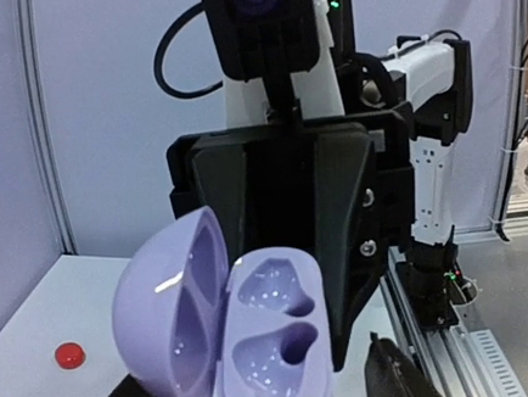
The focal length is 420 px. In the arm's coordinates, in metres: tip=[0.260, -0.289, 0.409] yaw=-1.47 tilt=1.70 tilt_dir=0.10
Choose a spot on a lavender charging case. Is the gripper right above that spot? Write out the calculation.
Lavender charging case: at (198, 324)
Spot straight below the gripper: (273, 360)
Offset right in the picture ≈ -0.012 m
Offset up in the picture ≈ -0.017 m, ignoring height (the point only appears above the landing spot because of the viewpoint)
Picture right, in the arm's axes = (cos(yaw), sin(yaw)) = (cos(-1.47), sin(-1.47)) = (0.101, -0.995)
Picture up, in the arm's axes = (-sin(yaw), cos(yaw)) = (0.995, 0.101)
Move = offset right * picture right + offset up * picture up = -0.012 * (0.101, -0.995) + (-0.017) * (0.995, 0.101) = (-0.018, 0.010) m
Goal = tip + move = (0.260, -0.289) + (-0.018, 0.010) = (0.242, -0.279) m
Distance to move = sqrt((-0.018)^2 + 0.010^2) = 0.021 m
Lined up (within 0.02 m)? 0.021 >= 0.02, so no
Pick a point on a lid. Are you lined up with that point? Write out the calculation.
Lid: at (169, 294)
Spot straight below the gripper: (273, 360)
Offset right in the picture ≈ -0.015 m
Offset up in the picture ≈ -0.020 m, ignoring height (the point only appears above the landing spot because of the viewpoint)
Picture right, in the arm's axes = (cos(yaw), sin(yaw)) = (cos(-1.47), sin(-1.47)) = (0.101, -0.995)
Picture up, in the arm's axes = (-sin(yaw), cos(yaw)) = (0.995, 0.101)
Move = offset right * picture right + offset up * picture up = -0.015 * (0.101, -0.995) + (-0.020) * (0.995, 0.101) = (-0.021, 0.013) m
Goal = tip + move = (0.260, -0.289) + (-0.021, 0.013) = (0.239, -0.276) m
Distance to move = sqrt((-0.021)^2 + 0.013^2) = 0.025 m
Lined up (within 0.02 m)? 0.025 >= 0.02, so no
